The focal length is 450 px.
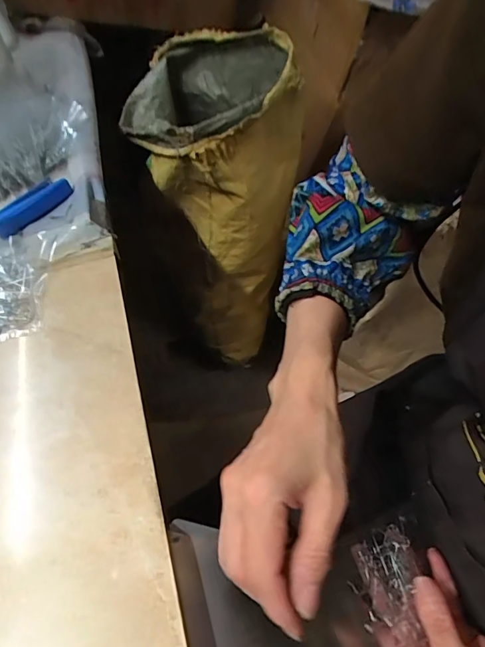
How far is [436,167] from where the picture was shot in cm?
27.6

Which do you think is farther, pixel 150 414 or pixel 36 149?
pixel 150 414

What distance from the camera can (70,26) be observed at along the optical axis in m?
1.067

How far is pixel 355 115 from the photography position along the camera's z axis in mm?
308

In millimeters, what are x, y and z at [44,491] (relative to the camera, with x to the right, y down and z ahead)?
(-130, 111, 293)

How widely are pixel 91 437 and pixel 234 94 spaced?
761 millimetres

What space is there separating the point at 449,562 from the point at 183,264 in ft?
2.573

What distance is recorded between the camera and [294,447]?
0.846 ft

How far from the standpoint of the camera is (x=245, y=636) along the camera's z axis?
26.4 centimetres

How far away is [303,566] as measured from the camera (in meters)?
0.241

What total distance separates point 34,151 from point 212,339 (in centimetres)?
61.8

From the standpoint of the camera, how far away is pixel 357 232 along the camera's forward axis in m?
0.356

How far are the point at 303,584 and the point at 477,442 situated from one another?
199mm

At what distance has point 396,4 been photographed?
71.6 cm

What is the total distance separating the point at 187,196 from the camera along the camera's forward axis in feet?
2.720

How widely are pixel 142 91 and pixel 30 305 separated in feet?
2.005

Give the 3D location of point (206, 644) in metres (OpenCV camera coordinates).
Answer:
(-0.020, 0.182, 0.253)

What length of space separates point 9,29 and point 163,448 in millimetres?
869

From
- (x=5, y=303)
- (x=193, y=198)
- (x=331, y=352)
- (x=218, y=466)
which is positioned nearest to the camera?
(x=331, y=352)

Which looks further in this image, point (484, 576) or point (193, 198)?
point (193, 198)

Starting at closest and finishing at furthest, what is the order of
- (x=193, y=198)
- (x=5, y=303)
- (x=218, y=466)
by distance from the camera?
1. (x=5, y=303)
2. (x=193, y=198)
3. (x=218, y=466)

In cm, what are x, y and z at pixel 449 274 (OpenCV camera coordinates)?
(15.5, -3.7, 33.4)

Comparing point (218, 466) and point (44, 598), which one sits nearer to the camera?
point (44, 598)
